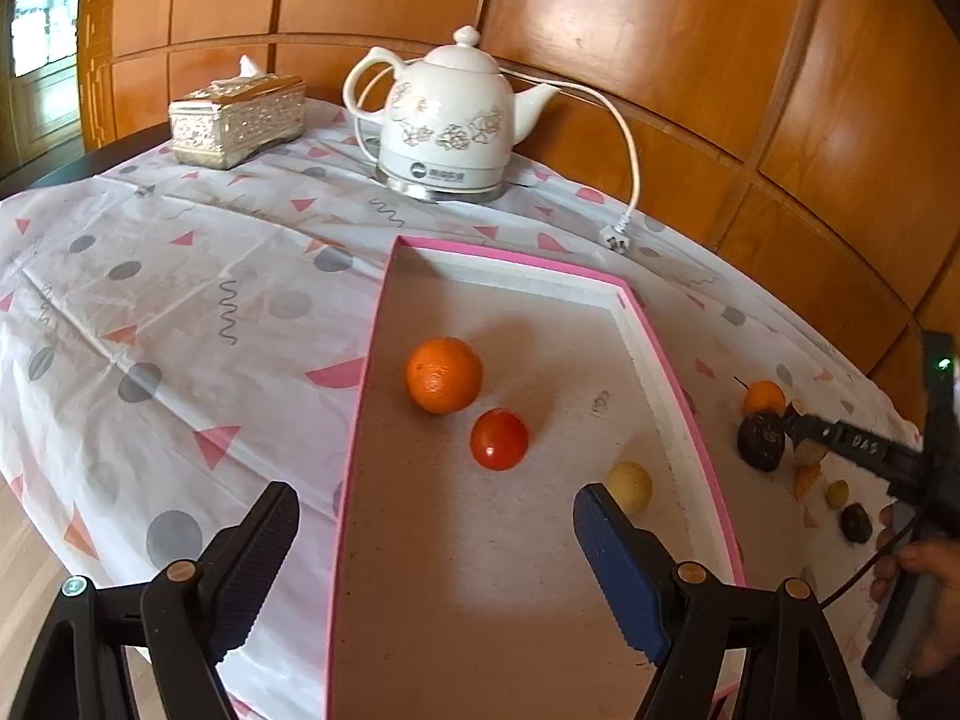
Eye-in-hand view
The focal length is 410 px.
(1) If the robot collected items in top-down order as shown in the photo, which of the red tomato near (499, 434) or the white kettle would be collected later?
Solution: The red tomato
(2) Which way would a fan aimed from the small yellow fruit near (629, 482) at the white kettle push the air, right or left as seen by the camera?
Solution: Left
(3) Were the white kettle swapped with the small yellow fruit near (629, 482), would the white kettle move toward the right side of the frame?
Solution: Yes
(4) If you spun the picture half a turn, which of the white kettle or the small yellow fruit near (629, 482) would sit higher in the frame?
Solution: The small yellow fruit
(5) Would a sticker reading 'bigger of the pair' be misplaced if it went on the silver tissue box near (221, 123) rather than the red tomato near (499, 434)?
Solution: No
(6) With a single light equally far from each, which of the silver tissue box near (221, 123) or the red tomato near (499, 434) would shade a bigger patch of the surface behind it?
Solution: The silver tissue box
